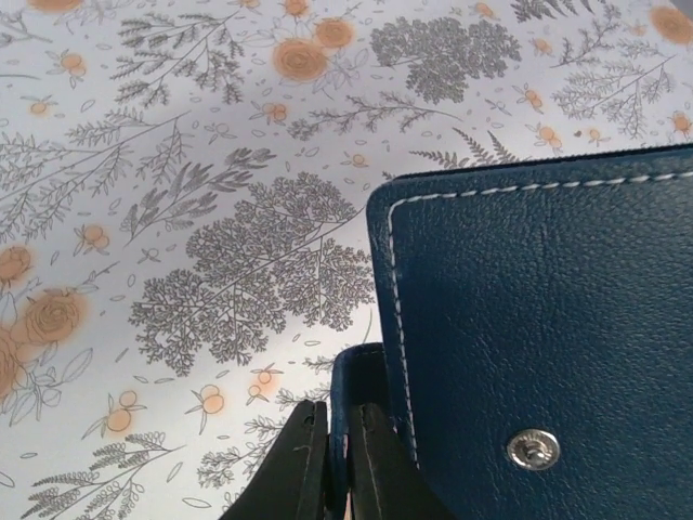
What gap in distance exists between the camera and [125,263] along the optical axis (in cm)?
26.5

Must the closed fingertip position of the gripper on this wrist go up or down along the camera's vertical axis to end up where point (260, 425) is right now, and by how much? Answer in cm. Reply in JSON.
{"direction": "down", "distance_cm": 5.4}

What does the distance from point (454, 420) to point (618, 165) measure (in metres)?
0.05

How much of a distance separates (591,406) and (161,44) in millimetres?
349

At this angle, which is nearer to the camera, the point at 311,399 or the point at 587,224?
the point at 587,224

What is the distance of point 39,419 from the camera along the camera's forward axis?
0.23 meters

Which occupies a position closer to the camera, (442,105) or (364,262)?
(364,262)

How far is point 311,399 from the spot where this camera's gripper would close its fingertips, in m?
0.17

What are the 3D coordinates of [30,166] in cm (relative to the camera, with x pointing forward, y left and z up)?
(27.5, 19.2, 5.7)

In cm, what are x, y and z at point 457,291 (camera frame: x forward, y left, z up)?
(8.1, -1.9, -0.5)

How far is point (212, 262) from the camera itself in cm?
27.6

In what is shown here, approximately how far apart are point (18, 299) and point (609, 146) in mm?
420

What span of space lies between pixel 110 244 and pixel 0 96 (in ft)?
0.42

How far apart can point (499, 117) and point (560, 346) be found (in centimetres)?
31.9

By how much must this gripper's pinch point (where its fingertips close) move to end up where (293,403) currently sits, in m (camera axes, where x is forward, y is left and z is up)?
(0.160, 0.028, -0.044)

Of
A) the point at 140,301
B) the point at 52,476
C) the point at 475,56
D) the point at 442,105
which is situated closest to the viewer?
the point at 52,476

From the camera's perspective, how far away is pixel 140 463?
0.755ft

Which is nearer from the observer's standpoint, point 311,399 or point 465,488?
point 465,488

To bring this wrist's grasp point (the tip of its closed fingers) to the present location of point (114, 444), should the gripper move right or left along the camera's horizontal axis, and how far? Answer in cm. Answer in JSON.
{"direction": "left", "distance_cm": 11.6}

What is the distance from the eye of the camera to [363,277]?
29.1 cm

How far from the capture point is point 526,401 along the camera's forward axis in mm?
83

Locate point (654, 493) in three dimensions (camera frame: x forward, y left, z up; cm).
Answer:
(8.5, -5.5, -4.2)

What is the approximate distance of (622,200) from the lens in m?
0.07

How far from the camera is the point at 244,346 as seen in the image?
10.30 inches

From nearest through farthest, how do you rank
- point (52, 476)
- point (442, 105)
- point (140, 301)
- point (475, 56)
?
point (52, 476), point (140, 301), point (442, 105), point (475, 56)

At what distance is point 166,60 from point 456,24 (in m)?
0.24

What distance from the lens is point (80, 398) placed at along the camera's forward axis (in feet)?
0.77
